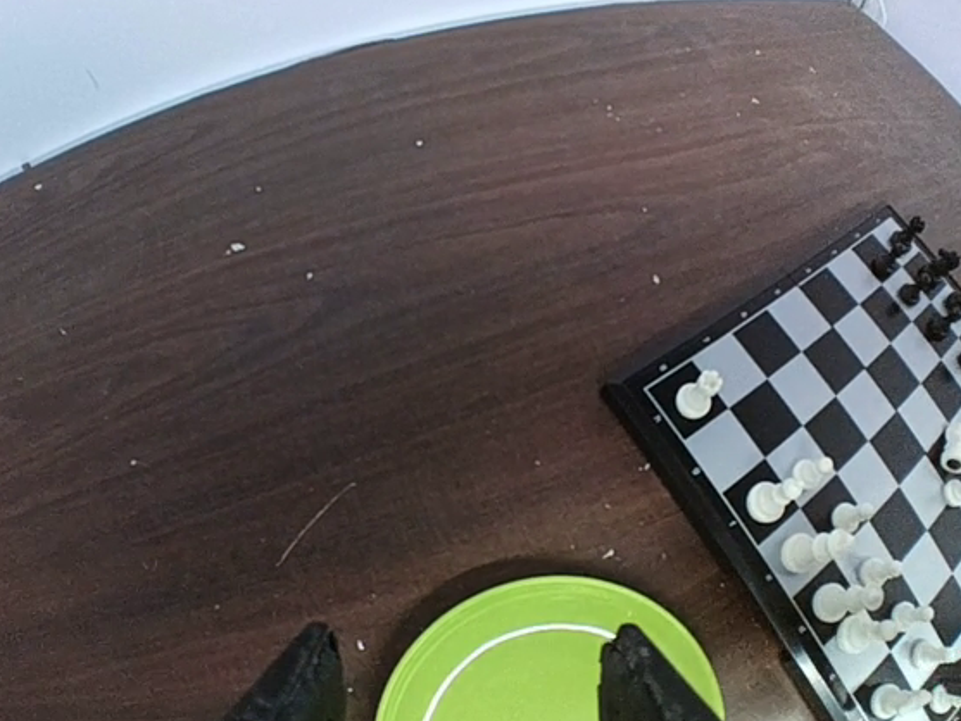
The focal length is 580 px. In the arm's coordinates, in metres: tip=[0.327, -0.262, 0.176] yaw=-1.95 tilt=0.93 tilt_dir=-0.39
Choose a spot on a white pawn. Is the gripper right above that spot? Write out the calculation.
White pawn: pixel (694, 397)
Spot straight below the gripper: (464, 650)
Offset right in the picture: about 0.112 m
Offset up in the picture: about 0.113 m
Picture right, in the arm's axes = (cos(yaw), sin(yaw)) = (cos(-1.95), sin(-1.95)) = (-0.370, -0.929)
Picture up, in the arm's axes = (-sin(yaw), cos(yaw)) = (0.929, -0.370)
Move = offset right * picture right + offset up * picture up = 0.112 * (-0.370, -0.929) + 0.113 * (0.929, -0.370) = (0.064, -0.146) m
Goal = tip + move = (0.327, -0.262) + (0.064, -0.146) = (0.391, -0.408) m
Length of the move = sqrt(0.064^2 + (-0.146)^2) = 0.159 m
Lined up (within 0.02 m)? 0.159 >= 0.02, so no
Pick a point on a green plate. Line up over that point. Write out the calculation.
Green plate: pixel (502, 677)
Spot straight below the gripper: (464, 650)
Offset right in the picture: about 0.017 m
Offset up in the picture: about -0.011 m
Picture right, in the arm's axes = (cos(yaw), sin(yaw)) = (cos(-1.95), sin(-1.95)) = (-0.370, -0.929)
Picture up, in the arm's axes = (-sin(yaw), cos(yaw)) = (0.929, -0.370)
Move = offset right * picture right + offset up * picture up = 0.017 * (-0.370, -0.929) + (-0.011) * (0.929, -0.370) = (-0.017, -0.012) m
Goal = tip + move = (0.327, -0.262) + (-0.017, -0.012) = (0.310, -0.274) m
Length of the move = sqrt((-0.017)^2 + (-0.012)^2) = 0.021 m
Lined up before moving (within 0.02 m)? 0.021 >= 0.02, so no
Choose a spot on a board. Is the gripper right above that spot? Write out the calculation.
Board: pixel (832, 369)
Spot straight below the gripper: (464, 650)
Offset right in the picture: about 0.205 m
Offset up in the picture: about 0.131 m
Picture right, in the arm's axes = (cos(yaw), sin(yaw)) = (cos(-1.95), sin(-1.95)) = (-0.370, -0.929)
Picture up, in the arm's axes = (-sin(yaw), cos(yaw)) = (0.929, -0.370)
Move = offset right * picture right + offset up * picture up = 0.205 * (-0.370, -0.929) + 0.131 * (0.929, -0.370) = (0.046, -0.239) m
Goal = tip + move = (0.327, -0.262) + (0.046, -0.239) = (0.373, -0.501) m
Length of the move = sqrt(0.046^2 + (-0.239)^2) = 0.243 m
Lined up (within 0.02 m)? 0.243 >= 0.02, so no
